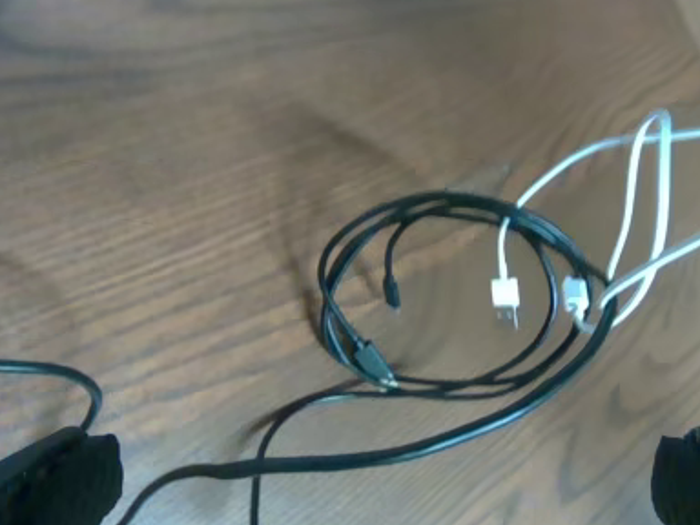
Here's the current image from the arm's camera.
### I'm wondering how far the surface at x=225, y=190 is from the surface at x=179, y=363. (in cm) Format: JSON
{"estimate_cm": 11}

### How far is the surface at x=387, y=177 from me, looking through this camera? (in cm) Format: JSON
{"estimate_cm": 46}

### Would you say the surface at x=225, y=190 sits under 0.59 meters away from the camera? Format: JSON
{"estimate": true}

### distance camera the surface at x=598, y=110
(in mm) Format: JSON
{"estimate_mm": 618}

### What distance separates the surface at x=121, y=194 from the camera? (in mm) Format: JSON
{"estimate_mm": 355}

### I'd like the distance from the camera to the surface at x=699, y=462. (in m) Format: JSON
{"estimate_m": 0.09}

